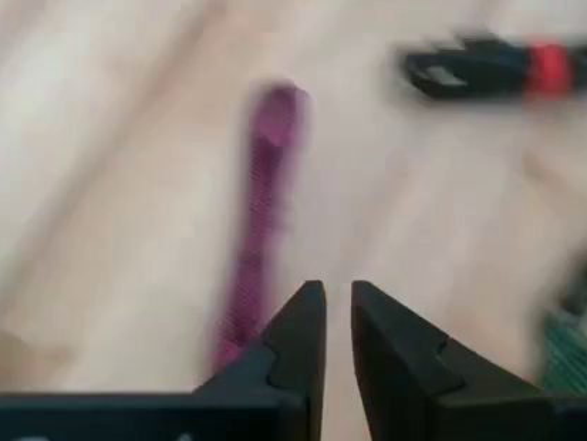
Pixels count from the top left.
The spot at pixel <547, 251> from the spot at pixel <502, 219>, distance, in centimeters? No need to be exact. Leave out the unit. 3
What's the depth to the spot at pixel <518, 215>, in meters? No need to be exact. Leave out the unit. 0.25
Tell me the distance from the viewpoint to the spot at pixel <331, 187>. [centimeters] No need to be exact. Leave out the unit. 23
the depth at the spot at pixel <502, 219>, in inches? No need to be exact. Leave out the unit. 10
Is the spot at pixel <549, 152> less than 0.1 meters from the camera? nope
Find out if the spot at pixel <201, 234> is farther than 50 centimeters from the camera nope
